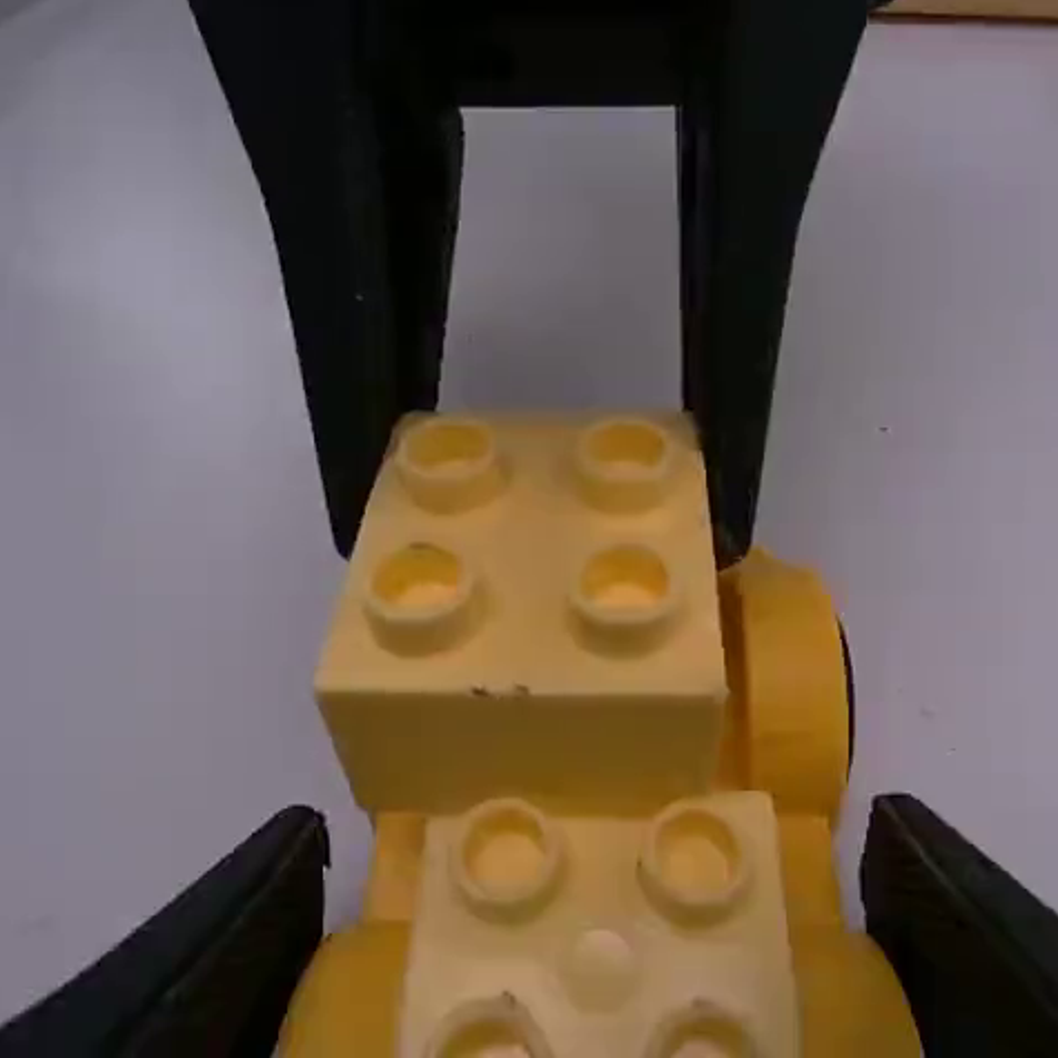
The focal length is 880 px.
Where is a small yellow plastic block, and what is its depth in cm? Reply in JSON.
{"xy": [578, 936], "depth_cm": 7.3}
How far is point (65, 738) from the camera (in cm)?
13.1
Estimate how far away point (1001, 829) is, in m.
0.12
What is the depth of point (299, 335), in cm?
8.5
